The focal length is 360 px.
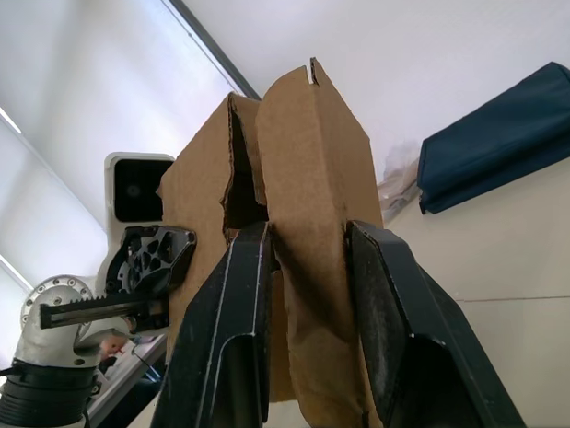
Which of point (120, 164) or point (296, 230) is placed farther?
point (120, 164)

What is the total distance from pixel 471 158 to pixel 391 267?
500mm

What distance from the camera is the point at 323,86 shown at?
0.11 metres

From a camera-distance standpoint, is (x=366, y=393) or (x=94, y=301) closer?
(x=366, y=393)

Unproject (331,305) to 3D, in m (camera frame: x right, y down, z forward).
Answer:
(0.012, 0.023, 0.089)

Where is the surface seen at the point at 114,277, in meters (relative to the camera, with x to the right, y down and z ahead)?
(-0.099, 0.037, 0.209)

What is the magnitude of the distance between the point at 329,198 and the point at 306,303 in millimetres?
28

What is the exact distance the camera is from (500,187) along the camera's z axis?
0.49 meters

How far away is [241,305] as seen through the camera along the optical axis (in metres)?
0.06

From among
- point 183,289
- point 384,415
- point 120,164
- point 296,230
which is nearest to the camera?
point 384,415

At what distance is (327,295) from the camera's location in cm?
9.0

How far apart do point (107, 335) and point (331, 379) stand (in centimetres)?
21.9

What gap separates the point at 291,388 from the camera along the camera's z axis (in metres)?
0.10

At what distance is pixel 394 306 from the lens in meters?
0.06

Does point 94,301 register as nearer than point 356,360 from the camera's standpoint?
No

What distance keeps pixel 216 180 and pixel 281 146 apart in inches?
1.23

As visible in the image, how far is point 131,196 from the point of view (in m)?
0.22

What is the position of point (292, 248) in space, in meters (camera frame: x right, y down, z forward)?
(0.002, 0.009, 0.097)

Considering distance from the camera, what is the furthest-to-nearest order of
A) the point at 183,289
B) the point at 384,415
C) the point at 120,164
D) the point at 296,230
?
1. the point at 120,164
2. the point at 183,289
3. the point at 296,230
4. the point at 384,415

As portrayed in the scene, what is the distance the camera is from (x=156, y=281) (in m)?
0.17

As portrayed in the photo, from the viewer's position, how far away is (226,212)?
122 millimetres

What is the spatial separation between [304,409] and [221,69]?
1036 mm
